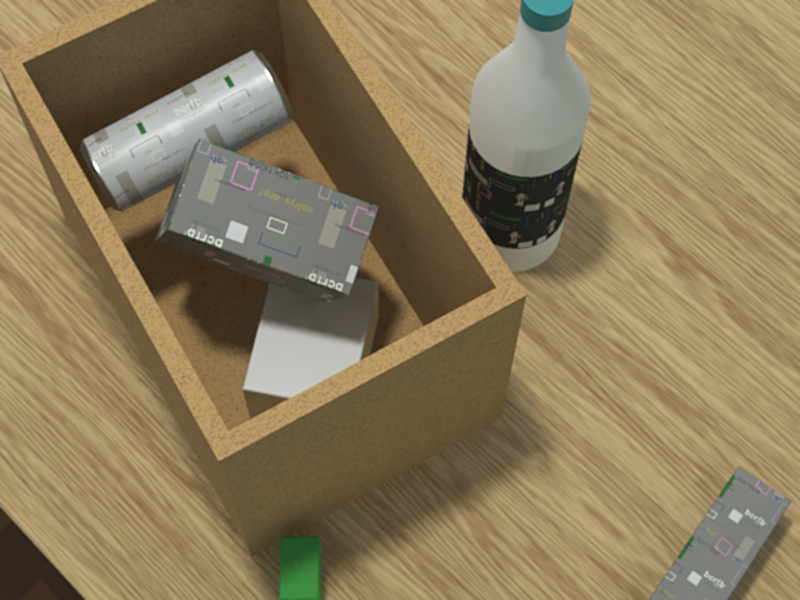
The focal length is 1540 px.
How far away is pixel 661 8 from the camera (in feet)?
4.026

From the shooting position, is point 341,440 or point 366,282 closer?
point 341,440

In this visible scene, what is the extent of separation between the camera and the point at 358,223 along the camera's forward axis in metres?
0.984

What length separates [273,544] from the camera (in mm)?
1052

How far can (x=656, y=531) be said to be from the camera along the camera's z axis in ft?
3.474

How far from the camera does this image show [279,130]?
3.865 ft

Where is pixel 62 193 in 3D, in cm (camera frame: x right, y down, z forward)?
(-22.0, -6.9, 100.2)

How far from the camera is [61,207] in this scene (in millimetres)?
1122

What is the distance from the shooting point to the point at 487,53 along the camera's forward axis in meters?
1.210

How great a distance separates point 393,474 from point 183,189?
0.254 meters

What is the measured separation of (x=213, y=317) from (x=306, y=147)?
154 mm

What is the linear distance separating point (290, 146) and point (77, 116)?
0.196 metres

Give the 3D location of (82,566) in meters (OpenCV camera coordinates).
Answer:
(-0.216, 0.181, 1.047)

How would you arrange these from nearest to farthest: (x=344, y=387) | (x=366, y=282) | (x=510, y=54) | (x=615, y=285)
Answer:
(x=344, y=387) < (x=510, y=54) < (x=366, y=282) < (x=615, y=285)

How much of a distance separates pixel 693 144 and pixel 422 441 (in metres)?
0.333

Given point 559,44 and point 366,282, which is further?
point 366,282

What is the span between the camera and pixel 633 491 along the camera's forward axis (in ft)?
3.511

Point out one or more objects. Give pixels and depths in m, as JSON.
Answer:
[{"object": "can", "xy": [178, 125], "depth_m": 0.986}]
